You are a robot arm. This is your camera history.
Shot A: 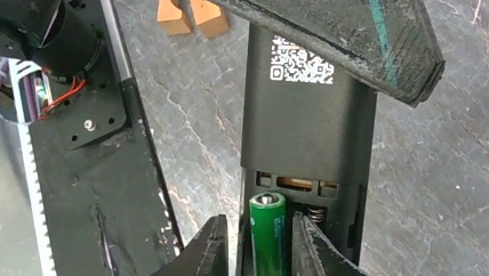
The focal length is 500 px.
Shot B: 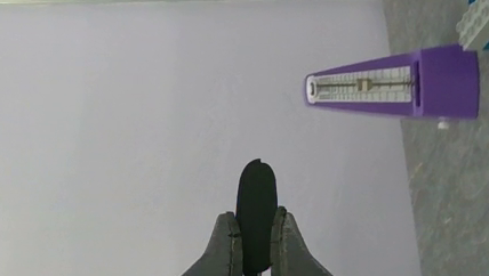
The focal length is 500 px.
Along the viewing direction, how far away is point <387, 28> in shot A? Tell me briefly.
Close to 0.120 m.
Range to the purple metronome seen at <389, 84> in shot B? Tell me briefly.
About 0.594 m from the camera.
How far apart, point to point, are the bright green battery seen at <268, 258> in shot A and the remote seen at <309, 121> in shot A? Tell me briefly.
Around 0.041 m.
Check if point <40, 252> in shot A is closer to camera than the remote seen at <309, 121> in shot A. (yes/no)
No.
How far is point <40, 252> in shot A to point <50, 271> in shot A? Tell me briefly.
About 0.021 m.
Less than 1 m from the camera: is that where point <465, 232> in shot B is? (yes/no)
Yes.
